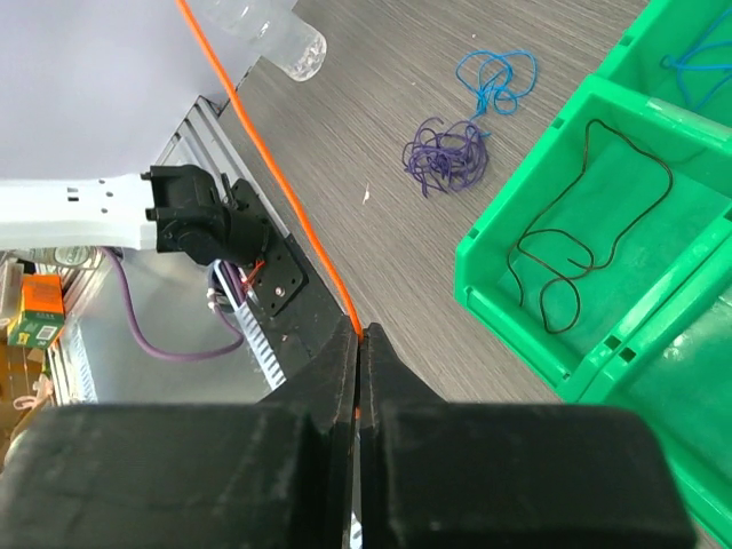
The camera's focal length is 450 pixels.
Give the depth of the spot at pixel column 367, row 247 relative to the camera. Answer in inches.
18.4
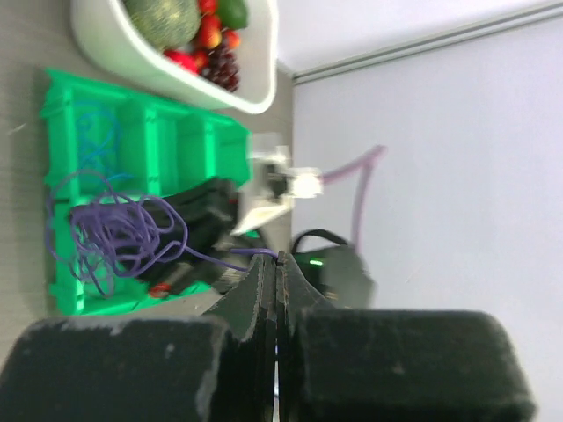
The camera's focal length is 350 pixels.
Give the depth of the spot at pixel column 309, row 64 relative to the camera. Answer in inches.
39.2
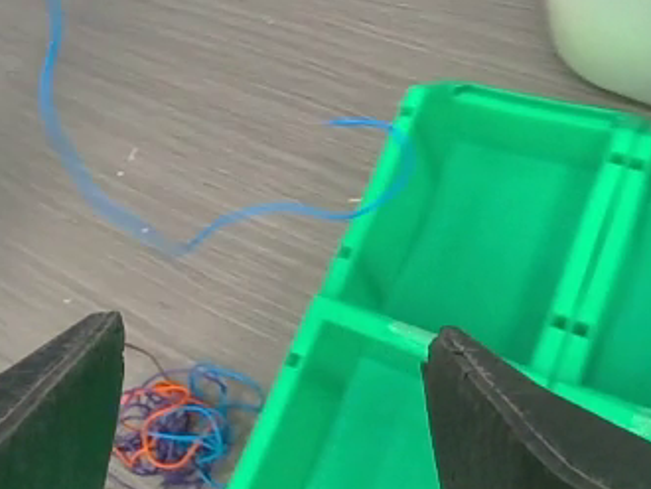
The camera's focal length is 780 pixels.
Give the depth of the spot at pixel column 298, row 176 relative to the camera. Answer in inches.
20.6
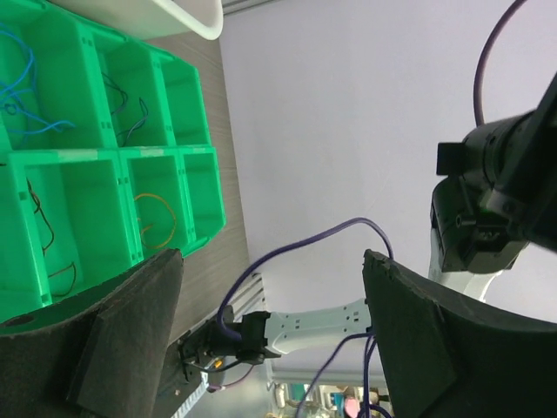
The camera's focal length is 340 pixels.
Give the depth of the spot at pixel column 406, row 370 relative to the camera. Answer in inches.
3.9
